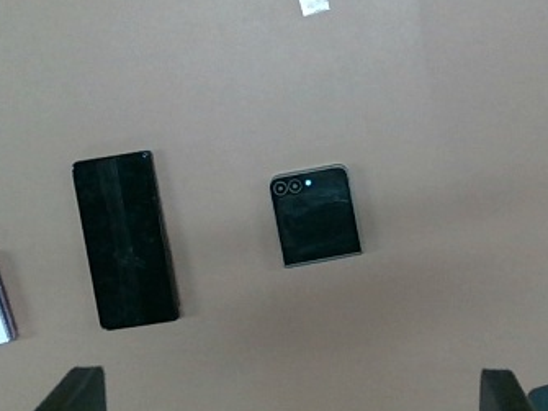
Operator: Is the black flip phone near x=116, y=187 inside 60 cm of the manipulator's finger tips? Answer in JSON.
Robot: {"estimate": true}
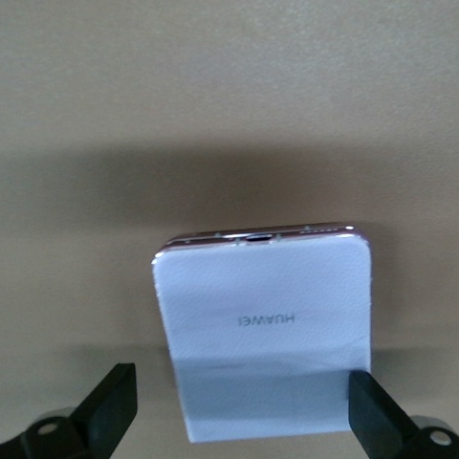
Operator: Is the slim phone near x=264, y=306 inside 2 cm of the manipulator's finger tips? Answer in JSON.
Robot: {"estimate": false}
